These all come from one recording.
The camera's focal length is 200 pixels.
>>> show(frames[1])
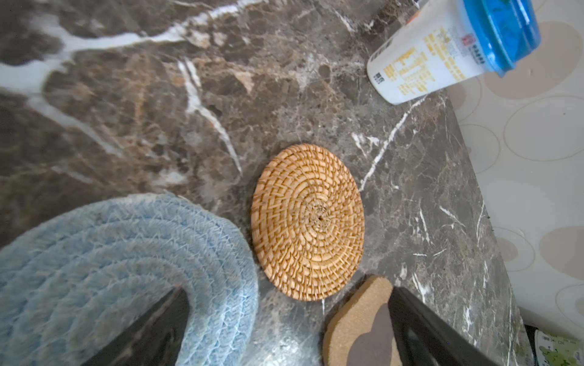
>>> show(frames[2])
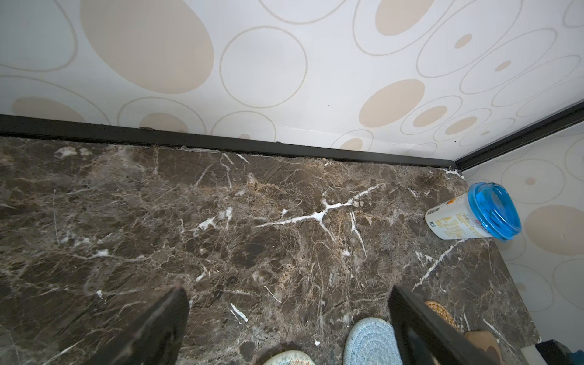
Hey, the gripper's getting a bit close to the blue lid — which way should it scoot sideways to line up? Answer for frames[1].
right
